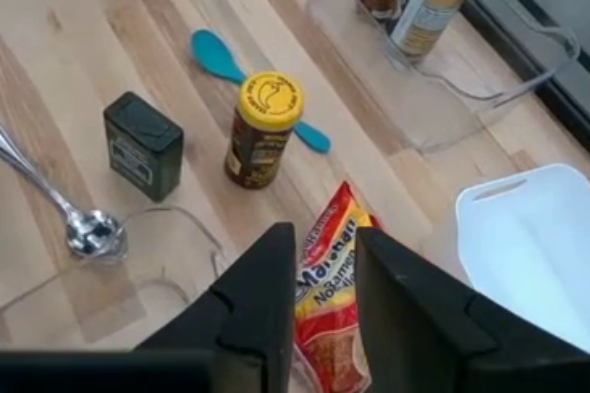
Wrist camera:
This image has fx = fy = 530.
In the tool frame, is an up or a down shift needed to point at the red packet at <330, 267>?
To aim directly at the red packet at <330, 267>, the end effector must shift, in its own frame, down.
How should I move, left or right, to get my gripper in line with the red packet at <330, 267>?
With respect to the fingers, the red packet at <330, 267> is located on the right.
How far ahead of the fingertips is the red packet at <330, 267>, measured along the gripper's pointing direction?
Moving straight along its axis, the tool tip reaches the level of the red packet at <330, 267> after 9.0 inches.
